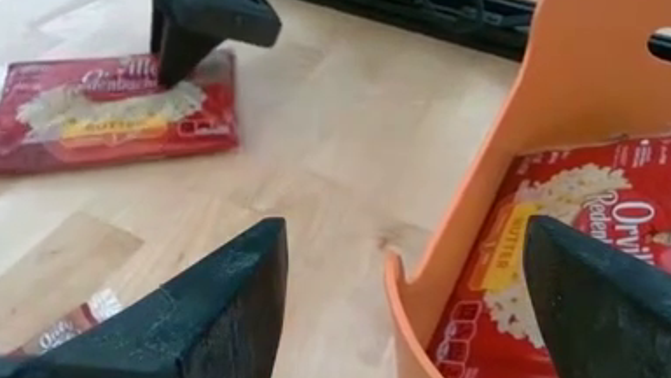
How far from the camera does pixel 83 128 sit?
35.2cm

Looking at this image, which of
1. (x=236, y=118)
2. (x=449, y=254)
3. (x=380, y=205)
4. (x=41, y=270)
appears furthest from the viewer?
(x=236, y=118)

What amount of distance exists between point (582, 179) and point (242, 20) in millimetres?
199

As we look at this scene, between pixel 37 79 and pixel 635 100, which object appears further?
pixel 37 79

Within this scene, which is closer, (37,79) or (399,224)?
(399,224)

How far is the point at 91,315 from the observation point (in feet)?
0.87

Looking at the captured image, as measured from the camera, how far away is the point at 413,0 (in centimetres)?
47.3

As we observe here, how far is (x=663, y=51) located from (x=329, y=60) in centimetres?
23.3

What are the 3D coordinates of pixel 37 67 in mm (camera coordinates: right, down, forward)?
(-208, -85, 397)

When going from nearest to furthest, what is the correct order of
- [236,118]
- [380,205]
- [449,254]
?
[449,254] → [380,205] → [236,118]

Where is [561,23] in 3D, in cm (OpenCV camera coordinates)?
(12.3, -9.0, 29.8)

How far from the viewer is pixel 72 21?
46.5cm

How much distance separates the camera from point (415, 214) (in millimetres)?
328

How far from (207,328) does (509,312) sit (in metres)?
0.20

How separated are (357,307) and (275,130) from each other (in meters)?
0.14

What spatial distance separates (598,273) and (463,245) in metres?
0.19

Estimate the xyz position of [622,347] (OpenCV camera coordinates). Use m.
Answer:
(0.038, 0.021, 0.075)

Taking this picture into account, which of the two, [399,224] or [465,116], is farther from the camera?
[465,116]

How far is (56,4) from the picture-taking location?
0.49 m

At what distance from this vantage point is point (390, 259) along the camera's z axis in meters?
0.16

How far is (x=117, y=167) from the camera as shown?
34.8 centimetres

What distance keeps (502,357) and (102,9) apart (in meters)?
0.43

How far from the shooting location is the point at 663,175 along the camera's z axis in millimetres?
262
